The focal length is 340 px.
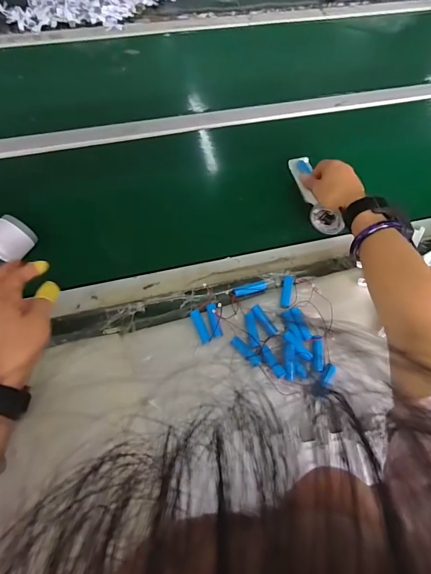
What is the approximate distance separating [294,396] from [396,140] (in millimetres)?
587

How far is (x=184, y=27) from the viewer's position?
83.8cm

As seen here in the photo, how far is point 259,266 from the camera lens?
536 mm

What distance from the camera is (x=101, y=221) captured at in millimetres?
745

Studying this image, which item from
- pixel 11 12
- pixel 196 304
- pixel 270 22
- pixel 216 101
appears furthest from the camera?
pixel 216 101

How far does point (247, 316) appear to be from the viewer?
489 millimetres

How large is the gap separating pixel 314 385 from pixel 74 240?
0.555 m

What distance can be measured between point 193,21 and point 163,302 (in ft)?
2.503

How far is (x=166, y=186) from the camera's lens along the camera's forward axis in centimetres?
80.3

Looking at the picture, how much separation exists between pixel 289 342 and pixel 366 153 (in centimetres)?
49.3

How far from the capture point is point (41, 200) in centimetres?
67.4

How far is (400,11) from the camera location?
0.952 meters

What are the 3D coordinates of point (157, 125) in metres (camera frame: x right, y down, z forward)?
(-0.121, -0.339, 0.707)

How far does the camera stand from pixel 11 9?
31.20 inches

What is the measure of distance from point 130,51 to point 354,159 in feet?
1.839

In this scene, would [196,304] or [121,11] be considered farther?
[121,11]

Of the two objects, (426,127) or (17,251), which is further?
(426,127)

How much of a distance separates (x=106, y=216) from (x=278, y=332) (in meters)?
0.478

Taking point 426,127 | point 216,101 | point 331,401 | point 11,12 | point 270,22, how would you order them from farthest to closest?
point 216,101 > point 270,22 > point 11,12 > point 426,127 > point 331,401

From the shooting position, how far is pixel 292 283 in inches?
20.20

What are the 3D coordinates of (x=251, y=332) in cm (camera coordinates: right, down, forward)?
(5.1, 6.5, 48.0)

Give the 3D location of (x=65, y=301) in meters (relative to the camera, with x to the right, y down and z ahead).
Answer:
(-0.223, 0.022, 0.501)
